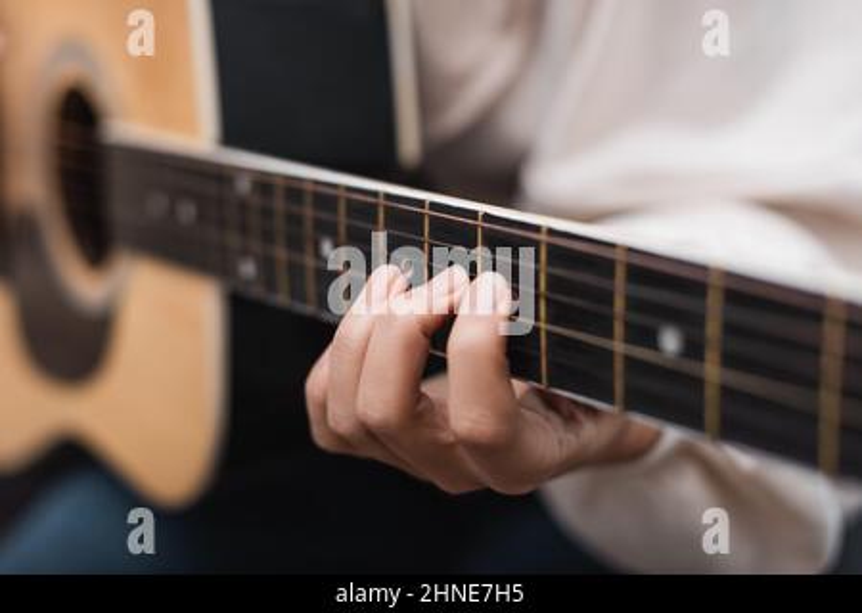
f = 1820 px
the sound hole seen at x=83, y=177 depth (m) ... 0.978
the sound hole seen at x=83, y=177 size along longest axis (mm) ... 95
